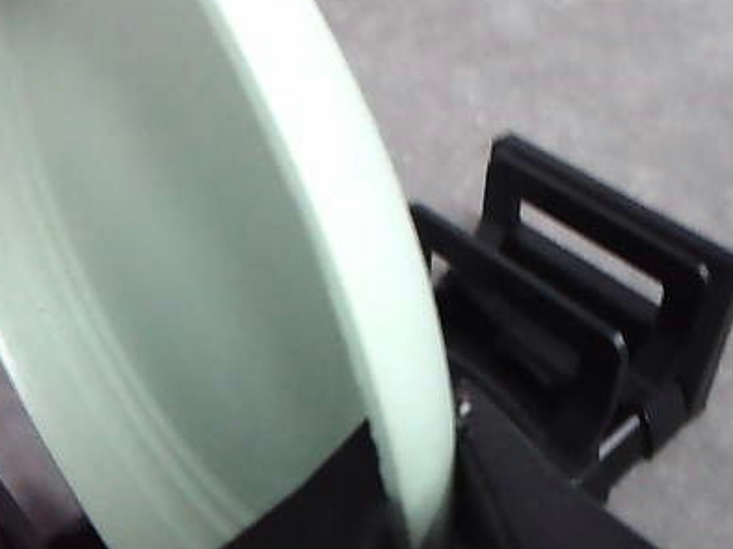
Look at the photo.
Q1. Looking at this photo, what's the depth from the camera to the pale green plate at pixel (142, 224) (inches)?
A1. 7.2 in.

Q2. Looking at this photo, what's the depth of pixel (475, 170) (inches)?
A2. 18.7 in.

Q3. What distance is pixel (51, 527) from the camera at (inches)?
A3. 12.5 in.

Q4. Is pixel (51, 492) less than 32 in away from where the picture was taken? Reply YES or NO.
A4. YES.

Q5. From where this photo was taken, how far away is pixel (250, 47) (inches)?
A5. 3.1 in.

